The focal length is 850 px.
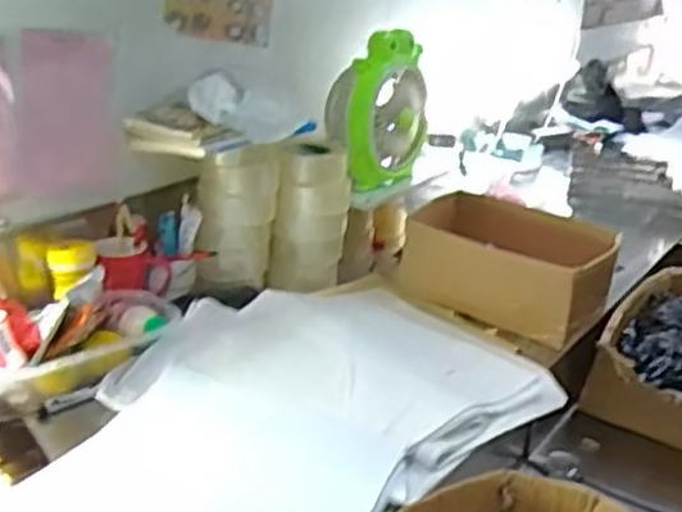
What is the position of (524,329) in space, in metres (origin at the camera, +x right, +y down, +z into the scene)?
(0.267, 0.106, 1.237)

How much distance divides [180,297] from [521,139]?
1.256 metres

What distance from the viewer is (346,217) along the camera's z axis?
1.380m

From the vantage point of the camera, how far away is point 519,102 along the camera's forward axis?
2.334m

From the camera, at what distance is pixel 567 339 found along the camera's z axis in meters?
1.241

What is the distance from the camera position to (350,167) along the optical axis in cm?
138.9

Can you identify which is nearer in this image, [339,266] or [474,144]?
[339,266]

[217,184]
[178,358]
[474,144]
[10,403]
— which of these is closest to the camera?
[10,403]

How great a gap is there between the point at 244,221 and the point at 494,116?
1179 millimetres

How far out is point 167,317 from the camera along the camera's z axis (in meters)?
1.118

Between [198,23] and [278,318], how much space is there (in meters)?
0.497

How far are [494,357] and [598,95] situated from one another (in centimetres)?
159.7

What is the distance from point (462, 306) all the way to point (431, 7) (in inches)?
35.66

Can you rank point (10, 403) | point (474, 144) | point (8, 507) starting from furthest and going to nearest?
1. point (474, 144)
2. point (10, 403)
3. point (8, 507)

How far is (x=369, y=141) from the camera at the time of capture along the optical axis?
4.658 ft

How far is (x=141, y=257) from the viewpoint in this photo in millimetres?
1216

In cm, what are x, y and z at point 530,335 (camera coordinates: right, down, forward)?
(27.4, 11.5, 123.3)

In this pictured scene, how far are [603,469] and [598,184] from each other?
3.174ft

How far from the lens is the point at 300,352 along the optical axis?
42.82 inches

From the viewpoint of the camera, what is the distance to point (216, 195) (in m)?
1.285

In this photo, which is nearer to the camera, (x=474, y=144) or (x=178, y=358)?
(x=178, y=358)

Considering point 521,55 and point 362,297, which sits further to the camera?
point 521,55

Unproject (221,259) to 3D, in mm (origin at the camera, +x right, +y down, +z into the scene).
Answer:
(-180, 6, 1267)
